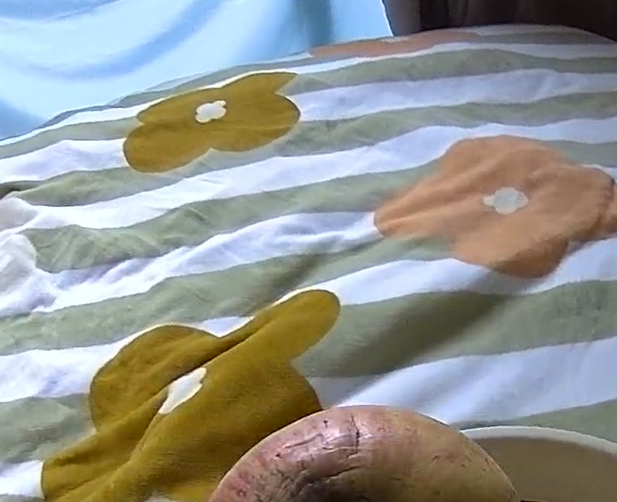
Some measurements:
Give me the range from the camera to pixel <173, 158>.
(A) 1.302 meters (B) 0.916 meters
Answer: (B) 0.916 meters
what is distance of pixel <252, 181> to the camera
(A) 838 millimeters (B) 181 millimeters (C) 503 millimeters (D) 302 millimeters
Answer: (A) 838 millimeters
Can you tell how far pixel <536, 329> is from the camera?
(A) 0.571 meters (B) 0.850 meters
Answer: (A) 0.571 meters
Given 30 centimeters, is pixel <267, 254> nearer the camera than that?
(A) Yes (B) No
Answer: (B) No
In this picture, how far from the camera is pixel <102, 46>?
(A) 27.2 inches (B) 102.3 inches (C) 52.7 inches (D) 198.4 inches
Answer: (C) 52.7 inches
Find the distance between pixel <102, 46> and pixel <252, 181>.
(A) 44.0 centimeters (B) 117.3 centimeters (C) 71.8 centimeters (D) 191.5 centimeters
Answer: (C) 71.8 centimeters
